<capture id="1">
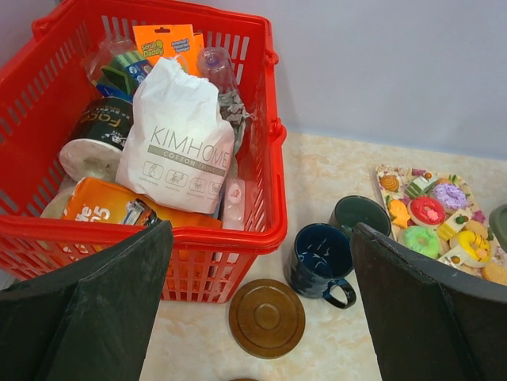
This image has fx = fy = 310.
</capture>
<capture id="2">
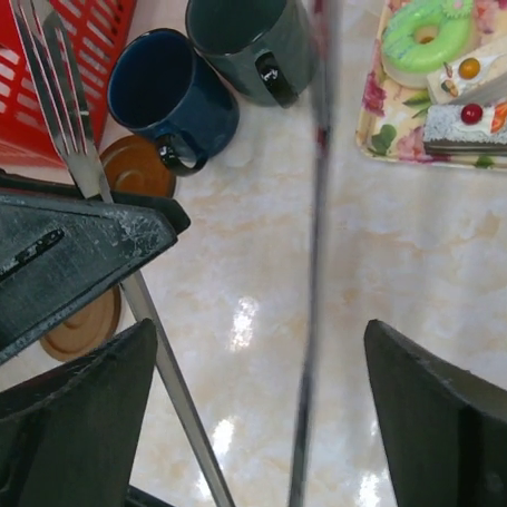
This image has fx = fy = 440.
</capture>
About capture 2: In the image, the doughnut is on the right.
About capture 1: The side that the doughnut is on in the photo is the right.
